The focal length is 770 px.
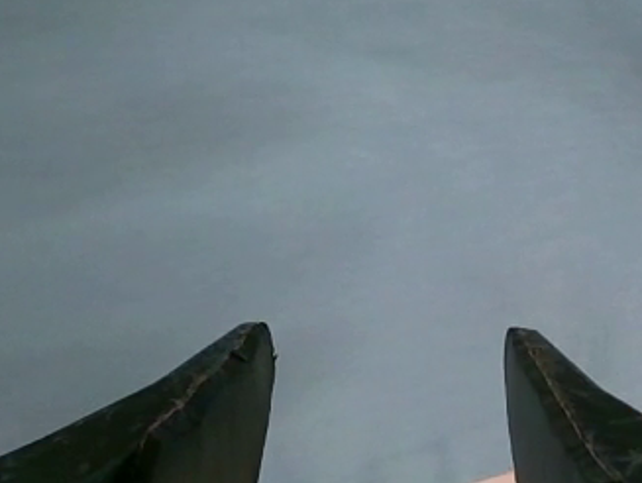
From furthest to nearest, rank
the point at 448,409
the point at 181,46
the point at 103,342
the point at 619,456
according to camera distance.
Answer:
the point at 448,409, the point at 103,342, the point at 181,46, the point at 619,456

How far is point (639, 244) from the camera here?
0.822ft

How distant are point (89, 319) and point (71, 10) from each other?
3.38 inches

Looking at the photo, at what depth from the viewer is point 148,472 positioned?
0.086m

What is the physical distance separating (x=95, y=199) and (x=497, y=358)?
0.457 feet

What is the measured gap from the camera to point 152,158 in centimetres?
21.4

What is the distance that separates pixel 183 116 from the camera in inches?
8.28

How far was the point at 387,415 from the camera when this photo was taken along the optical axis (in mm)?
264

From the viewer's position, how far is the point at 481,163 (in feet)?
0.752

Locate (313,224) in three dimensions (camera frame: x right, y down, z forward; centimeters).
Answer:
(-0.2, -0.5, 22.9)

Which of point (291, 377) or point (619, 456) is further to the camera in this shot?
point (291, 377)

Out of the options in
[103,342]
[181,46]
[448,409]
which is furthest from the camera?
[448,409]

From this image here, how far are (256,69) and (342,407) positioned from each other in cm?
11.6

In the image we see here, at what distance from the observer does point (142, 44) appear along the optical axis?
7.92 inches

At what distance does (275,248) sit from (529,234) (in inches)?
3.17

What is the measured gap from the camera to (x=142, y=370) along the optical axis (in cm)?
24.1

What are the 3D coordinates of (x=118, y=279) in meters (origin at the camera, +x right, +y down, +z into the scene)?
(-0.057, 0.011, 0.227)

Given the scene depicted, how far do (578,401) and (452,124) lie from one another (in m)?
0.136

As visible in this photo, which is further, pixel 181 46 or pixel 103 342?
pixel 103 342

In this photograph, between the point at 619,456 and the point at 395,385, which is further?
the point at 395,385

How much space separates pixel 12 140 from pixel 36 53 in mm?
23

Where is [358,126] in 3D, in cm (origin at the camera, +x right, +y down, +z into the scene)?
(1.1, -3.2, 21.8)

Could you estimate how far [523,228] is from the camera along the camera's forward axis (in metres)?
0.241
